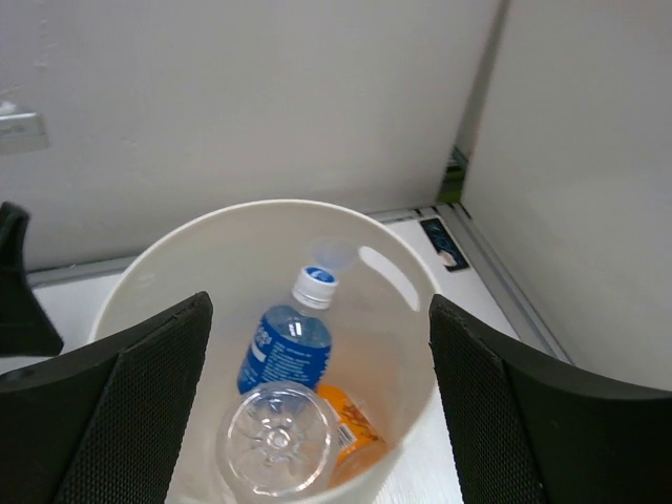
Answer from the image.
1. Which is nearer to the camera, would you say: the orange bottle @ x=356, y=425 or the bin @ x=138, y=285? Format: JSON
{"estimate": "bin"}
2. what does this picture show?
a white bin with a few plastic bottles in it, seen between two black gripper fingers.
3. What depth would a depth sensor at the camera report for the blue label @ x=285, y=352, in meters? Format: JSON
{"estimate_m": 0.304}
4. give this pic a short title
bottles in a white bin
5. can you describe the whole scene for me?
a round white container sits on a white surface with pale walls behind it, and there are plastic bottles inside, including one with a blue label and white cap. black textured gripper fingers reach in from the bottom left and right. a small dark flat object lies on the surface behind the container.
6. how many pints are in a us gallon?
8 pints
